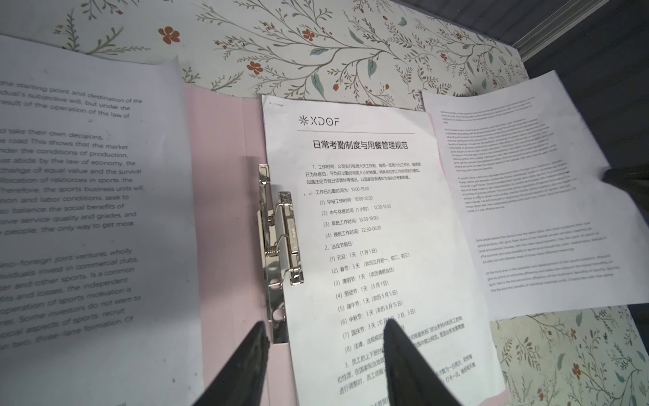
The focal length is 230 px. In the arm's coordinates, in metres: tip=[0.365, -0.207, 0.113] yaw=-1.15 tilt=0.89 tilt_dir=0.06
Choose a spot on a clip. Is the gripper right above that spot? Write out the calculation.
Clip: at (281, 239)
Going straight down, the gripper lands at: (274, 315)
Offset right in the picture ≈ 0.001 m
Offset up in the picture ≈ 0.054 m
Picture right, in the arm's axes = (cos(yaw), sin(yaw)) = (cos(-1.15), sin(-1.15)) = (0.408, -0.913)
Picture up, in the arm's axes = (-sin(yaw), cos(yaw)) = (0.913, 0.408)
Move = offset right · picture right + offset up · picture up = 0.001 · (0.408, -0.913) + 0.054 · (0.913, 0.408) = (0.050, 0.021) m
Target = tip + move = (0.365, -0.207) + (0.050, 0.021) = (0.415, -0.186) m
Length of the move = √(0.050² + 0.021²) = 0.054 m
Lined up (within 0.02 m)? 0.054 ≥ 0.02, so no
